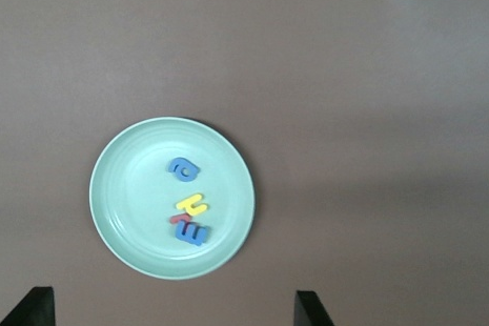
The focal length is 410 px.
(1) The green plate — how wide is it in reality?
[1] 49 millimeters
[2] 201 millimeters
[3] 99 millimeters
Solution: 2
